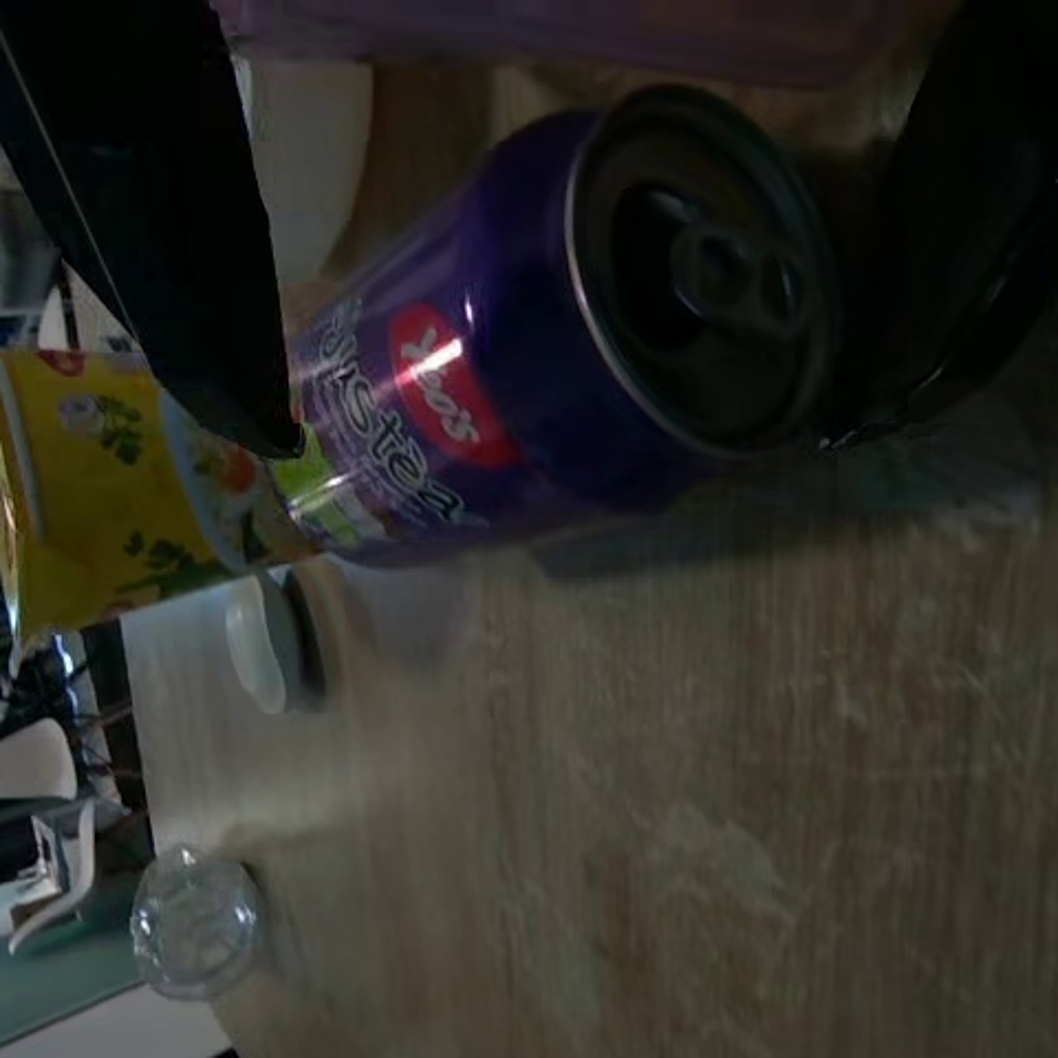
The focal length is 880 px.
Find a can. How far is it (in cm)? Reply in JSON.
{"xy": [605, 329], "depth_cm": 9.3}
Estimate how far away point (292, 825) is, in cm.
41.6
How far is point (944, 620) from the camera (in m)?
0.12
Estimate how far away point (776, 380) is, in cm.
9.8
